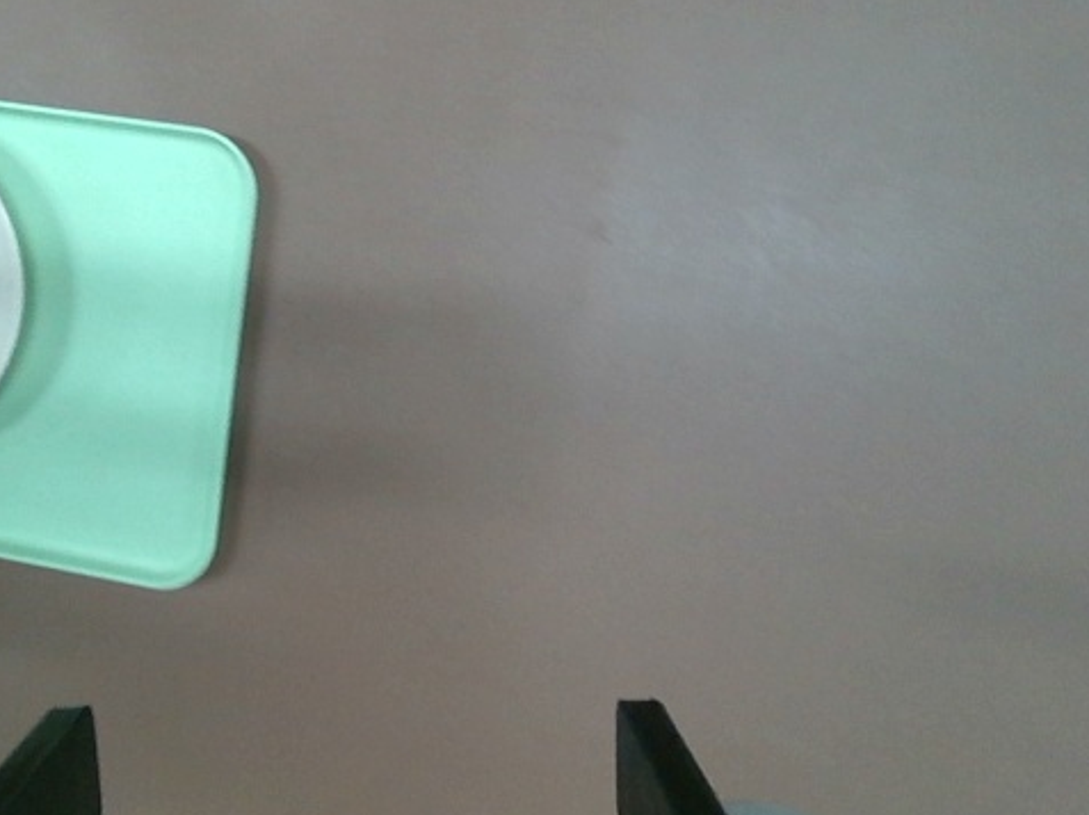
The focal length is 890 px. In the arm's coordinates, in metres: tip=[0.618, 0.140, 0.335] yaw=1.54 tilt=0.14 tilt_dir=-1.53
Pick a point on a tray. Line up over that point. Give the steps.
Tray: pixel (87, 466)
Where the gripper would land: (477, 428)
Offset right in the image ≈ -0.228 m
Offset up in the image ≈ -0.024 m
Image right, in the arm's axes = (cos(yaw), sin(yaw)) = (cos(1.54), sin(1.54)) = (0.031, 1.000)
Image up, in the arm's axes = (-sin(yaw), cos(yaw)) = (-1.000, 0.031)
Move = offset right × image right + offset up × image up = -0.228 × (0.031, 1.000) + (-0.024) × (-1.000, 0.031) = (0.017, -0.229) m
Goal = tip + move = (0.618, 0.140) + (0.017, -0.229) = (0.635, -0.089) m
Length of the move = √(0.017² + (-0.229)²) = 0.230 m
Lined up already (within 0.02 m)? 0.230 ≥ 0.02, so no
